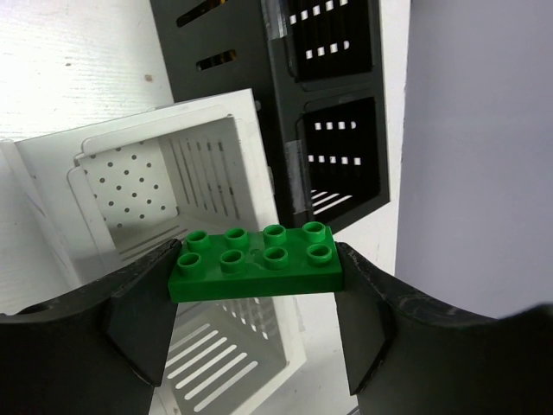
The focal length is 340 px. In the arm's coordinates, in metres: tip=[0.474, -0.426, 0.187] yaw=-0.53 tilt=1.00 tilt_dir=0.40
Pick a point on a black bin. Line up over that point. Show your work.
Black bin: pixel (285, 130)
Where the gripper would land: (257, 249)
Offset right in the image: about 0.047 m
Offset up in the image: about 0.056 m
Image right, in the arm's axes = (cos(yaw), sin(yaw)) = (cos(-0.53), sin(-0.53)) = (0.863, -0.506)
Image up, in the arm's axes = (-sin(yaw), cos(yaw)) = (0.506, 0.863)
Move = offset right * image right + offset up * image up = 0.047 * (0.863, -0.506) + 0.056 * (0.506, 0.863) = (0.069, 0.025) m
Goal = tip + move = (0.474, -0.426) + (0.069, 0.025) = (0.543, -0.401) m
Length of the move = sqrt(0.069^2 + 0.025^2) = 0.073 m
Lined up before the move (within 0.02 m)? 0.073 >= 0.02, so no
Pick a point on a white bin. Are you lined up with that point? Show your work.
White bin: pixel (130, 194)
Where the gripper would land: (257, 249)
Offset right in the image: about -0.004 m
Offset up in the image: about 0.015 m
Image right, in the arm's axes = (cos(yaw), sin(yaw)) = (cos(-0.53), sin(-0.53)) = (0.863, -0.506)
Image up, in the arm's axes = (-sin(yaw), cos(yaw)) = (0.506, 0.863)
Move = offset right * image right + offset up * image up = -0.004 * (0.863, -0.506) + 0.015 * (0.506, 0.863) = (0.004, 0.015) m
Goal = tip + move = (0.474, -0.426) + (0.004, 0.015) = (0.478, -0.411) m
Length of the move = sqrt(0.004^2 + 0.015^2) = 0.016 m
Lined up (within 0.02 m)? 0.016 < 0.02, so yes
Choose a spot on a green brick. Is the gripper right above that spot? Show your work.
Green brick: pixel (255, 259)
Where the gripper would land: (257, 249)
Offset right in the image: about -0.012 m
Offset up in the image: about 0.001 m
Image right, in the arm's axes = (cos(yaw), sin(yaw)) = (cos(-0.53), sin(-0.53)) = (0.863, -0.506)
Image up, in the arm's axes = (-sin(yaw), cos(yaw)) = (0.506, 0.863)
Move = offset right * image right + offset up * image up = -0.012 * (0.863, -0.506) + 0.001 * (0.506, 0.863) = (-0.010, 0.007) m
Goal = tip + move = (0.474, -0.426) + (-0.010, 0.007) = (0.464, -0.419) m
Length of the move = sqrt((-0.010)^2 + 0.007^2) = 0.012 m
Lined up (within 0.02 m)? 0.012 < 0.02, so yes
